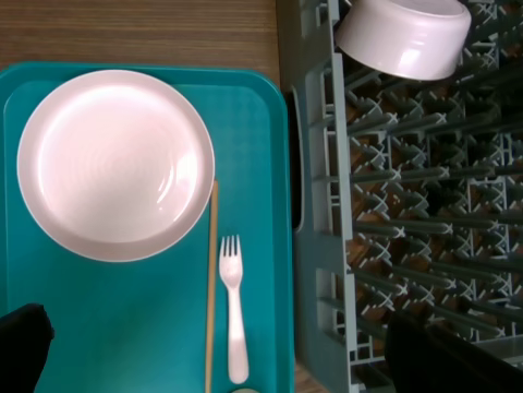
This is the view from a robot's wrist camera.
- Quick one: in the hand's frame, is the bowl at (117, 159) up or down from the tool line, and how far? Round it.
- It's 5 cm down in the gripper's frame.
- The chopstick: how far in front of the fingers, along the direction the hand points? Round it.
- Looks like 27 cm.
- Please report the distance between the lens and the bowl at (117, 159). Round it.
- Estimated at 36 cm.
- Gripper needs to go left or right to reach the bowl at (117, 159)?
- It's left for the bowl at (117, 159).
